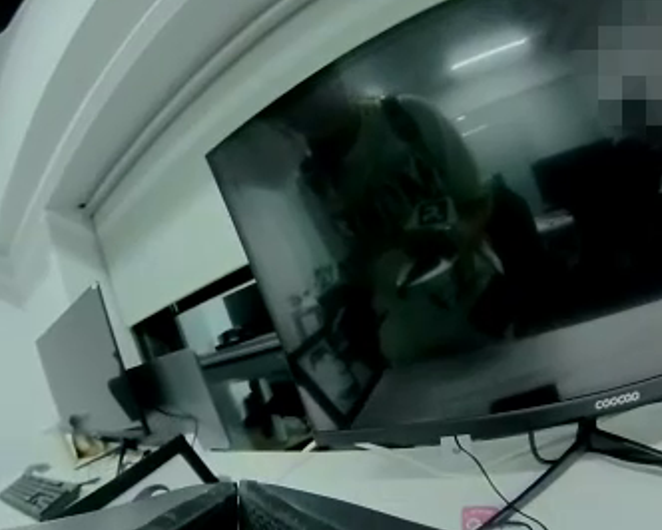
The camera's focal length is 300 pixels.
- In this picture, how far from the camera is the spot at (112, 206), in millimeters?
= 1011
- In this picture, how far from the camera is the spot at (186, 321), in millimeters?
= 989
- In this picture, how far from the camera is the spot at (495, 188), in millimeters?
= 236
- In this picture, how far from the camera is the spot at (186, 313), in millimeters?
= 985
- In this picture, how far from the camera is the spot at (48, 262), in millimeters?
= 913
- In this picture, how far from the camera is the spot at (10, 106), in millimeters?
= 684
